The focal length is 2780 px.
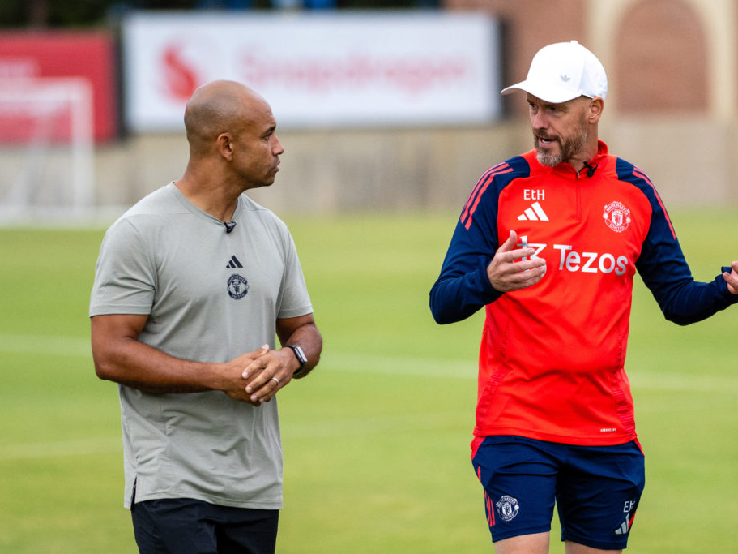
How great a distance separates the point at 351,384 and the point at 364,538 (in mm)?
11166

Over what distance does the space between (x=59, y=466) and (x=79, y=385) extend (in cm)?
742

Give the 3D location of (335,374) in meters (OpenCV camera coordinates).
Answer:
(-0.34, 1.00, 28.67)

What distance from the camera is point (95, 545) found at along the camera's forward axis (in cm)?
1567

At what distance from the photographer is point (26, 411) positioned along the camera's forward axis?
80.7 feet

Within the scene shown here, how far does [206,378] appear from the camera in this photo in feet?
30.0

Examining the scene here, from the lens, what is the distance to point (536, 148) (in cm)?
1021

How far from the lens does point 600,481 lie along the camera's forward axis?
10.2 meters

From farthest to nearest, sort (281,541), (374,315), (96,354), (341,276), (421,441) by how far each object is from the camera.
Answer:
(341,276), (374,315), (421,441), (281,541), (96,354)

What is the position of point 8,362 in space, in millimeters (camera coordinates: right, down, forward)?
(-3971, 937, 30659)

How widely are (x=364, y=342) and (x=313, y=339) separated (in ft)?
77.2

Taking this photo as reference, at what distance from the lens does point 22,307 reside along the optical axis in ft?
134

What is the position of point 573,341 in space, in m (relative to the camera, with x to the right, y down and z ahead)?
(0.74, 0.23, 10.06)

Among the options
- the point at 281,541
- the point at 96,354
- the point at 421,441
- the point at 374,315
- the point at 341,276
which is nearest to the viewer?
the point at 96,354

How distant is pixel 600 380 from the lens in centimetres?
1018

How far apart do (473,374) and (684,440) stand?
7.41 meters

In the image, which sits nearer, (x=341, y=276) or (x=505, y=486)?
(x=505, y=486)

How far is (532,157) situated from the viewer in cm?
1041

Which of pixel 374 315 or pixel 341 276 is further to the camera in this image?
pixel 341 276

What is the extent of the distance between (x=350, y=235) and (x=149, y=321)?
189 feet

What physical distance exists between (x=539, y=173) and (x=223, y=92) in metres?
1.34

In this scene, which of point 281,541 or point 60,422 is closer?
point 281,541

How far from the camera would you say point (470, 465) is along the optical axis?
65.2 feet
